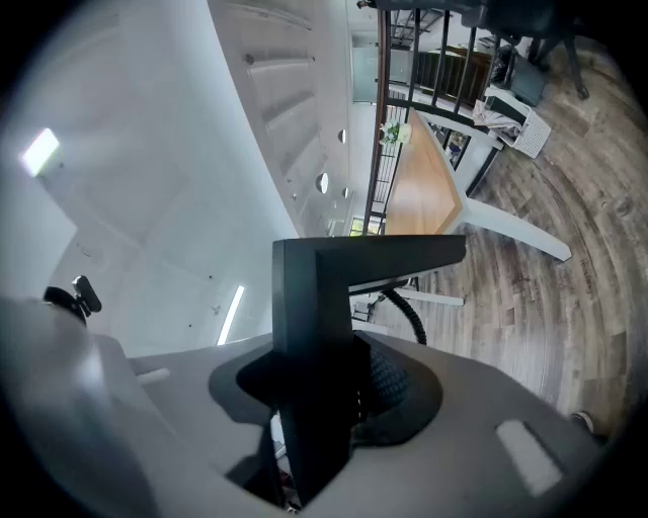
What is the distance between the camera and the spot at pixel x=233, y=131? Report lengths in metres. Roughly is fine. 1.21
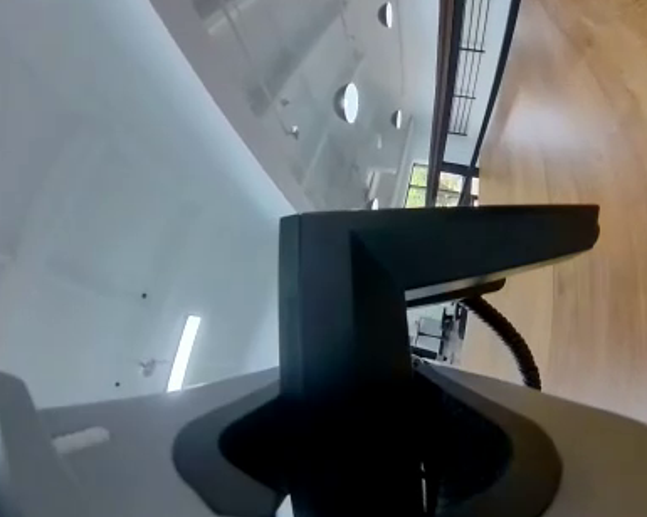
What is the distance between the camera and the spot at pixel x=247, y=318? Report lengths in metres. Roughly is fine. 3.68
